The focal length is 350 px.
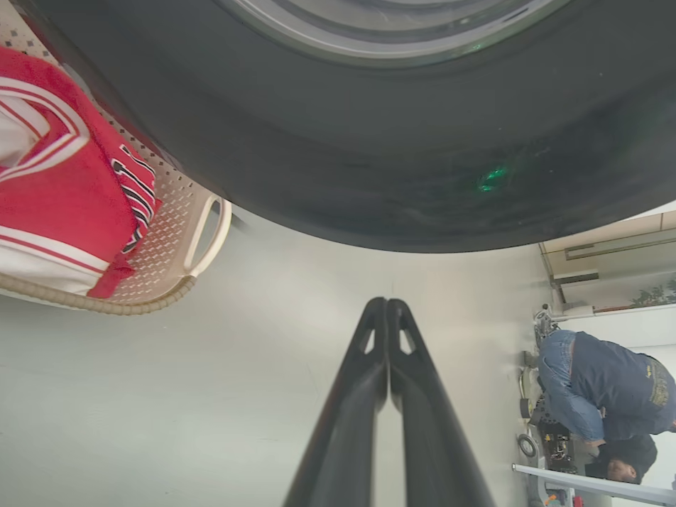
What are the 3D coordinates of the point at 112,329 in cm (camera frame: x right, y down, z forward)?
(-25.2, 8.7, 41.5)

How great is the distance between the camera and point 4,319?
0.340 m

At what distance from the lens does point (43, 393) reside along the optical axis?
1.158ft

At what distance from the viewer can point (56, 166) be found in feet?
0.981

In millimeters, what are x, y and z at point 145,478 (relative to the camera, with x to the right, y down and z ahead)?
(-224, 262, 413)

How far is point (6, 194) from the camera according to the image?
0.905 feet

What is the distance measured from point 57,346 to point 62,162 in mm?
190

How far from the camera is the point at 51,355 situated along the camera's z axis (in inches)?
14.34

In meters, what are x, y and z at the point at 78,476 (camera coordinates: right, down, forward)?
(-0.263, 0.226, 0.362)

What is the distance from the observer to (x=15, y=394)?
0.336 meters

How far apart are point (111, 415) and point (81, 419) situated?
0.030 metres

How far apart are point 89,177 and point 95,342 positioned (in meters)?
0.188

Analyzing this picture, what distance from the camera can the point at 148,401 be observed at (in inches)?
17.01

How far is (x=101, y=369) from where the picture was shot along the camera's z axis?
15.68 inches

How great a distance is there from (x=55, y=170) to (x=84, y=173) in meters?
0.020

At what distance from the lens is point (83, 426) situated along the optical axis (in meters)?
0.374
